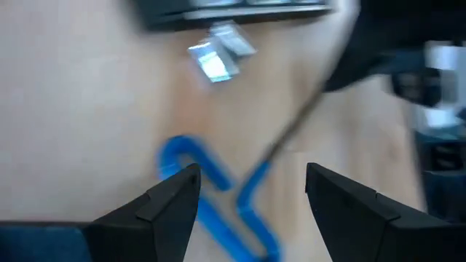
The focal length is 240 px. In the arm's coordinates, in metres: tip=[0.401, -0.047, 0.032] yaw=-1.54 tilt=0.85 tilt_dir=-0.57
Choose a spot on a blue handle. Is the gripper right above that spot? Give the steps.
Blue handle: pixel (214, 221)
Spot straight below the gripper: (215, 182)
Error right in the image ≈ 0.000 m
Error up in the image ≈ -0.022 m
Image right, in the arm's axes = (cos(yaw), sin(yaw)) = (cos(-1.54), sin(-1.54)) = (0.031, -1.000)
Image up, in the arm's axes = (-sin(yaw), cos(yaw)) = (1.000, 0.031)
Move = error right * image right + error up * image up = 0.000 * (0.031, -1.000) + (-0.022) * (1.000, 0.031) = (-0.022, -0.001) m
New position = tip + move = (0.401, -0.047) + (-0.022, -0.001) = (0.379, -0.048) m
Distance to move = sqrt((-0.022)^2 + (-0.001)^2) = 0.022 m
Lined up (within 0.02 m)? 0.022 >= 0.02, so no
